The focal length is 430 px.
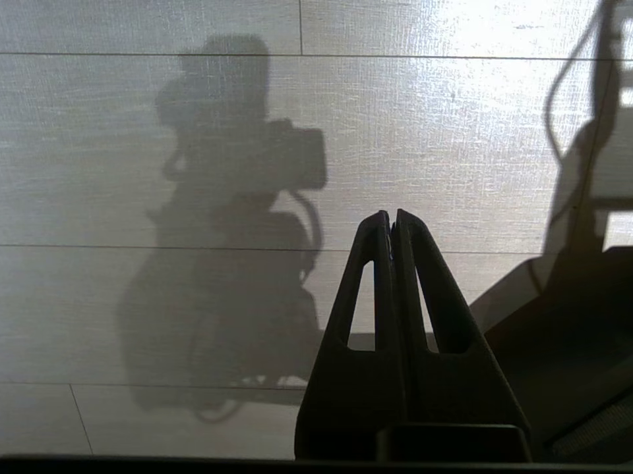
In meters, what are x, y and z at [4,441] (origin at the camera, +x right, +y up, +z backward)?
(-0.442, -0.293, -0.642)

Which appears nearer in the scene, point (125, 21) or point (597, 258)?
point (125, 21)

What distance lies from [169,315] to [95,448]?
0.274 meters

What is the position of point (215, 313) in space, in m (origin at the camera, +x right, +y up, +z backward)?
(-0.116, -0.088, -0.507)

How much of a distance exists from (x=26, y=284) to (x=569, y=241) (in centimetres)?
61.1

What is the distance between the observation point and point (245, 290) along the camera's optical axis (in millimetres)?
491

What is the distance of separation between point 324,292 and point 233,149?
0.596 ft

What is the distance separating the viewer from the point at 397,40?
14.79 inches

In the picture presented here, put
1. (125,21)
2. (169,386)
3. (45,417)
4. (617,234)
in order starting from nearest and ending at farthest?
(125,21), (617,234), (169,386), (45,417)

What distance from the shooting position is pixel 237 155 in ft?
1.415

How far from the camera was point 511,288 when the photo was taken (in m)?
0.458

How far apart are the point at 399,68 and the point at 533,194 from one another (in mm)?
184

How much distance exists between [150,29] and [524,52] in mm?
334

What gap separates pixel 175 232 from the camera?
471 millimetres

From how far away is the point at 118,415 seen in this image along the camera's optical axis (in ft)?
1.950

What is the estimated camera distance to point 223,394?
558 mm

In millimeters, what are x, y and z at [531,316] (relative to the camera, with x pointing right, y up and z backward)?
(246, -91, -468)

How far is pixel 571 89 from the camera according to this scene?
14.74 inches

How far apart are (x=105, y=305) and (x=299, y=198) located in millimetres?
269

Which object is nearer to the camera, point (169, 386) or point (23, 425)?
point (169, 386)

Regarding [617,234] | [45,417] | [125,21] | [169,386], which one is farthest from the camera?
[45,417]

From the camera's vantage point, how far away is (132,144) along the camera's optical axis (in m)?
0.438

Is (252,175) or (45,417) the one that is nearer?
(252,175)
